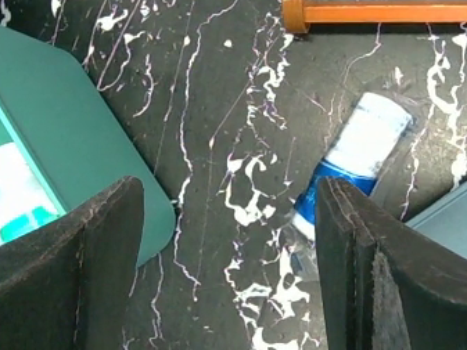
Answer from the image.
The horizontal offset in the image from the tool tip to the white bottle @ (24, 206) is 12.2 centimeters left.
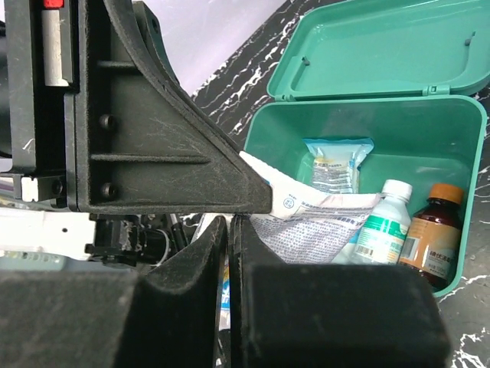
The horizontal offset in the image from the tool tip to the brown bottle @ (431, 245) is 18.2 centimeters right.
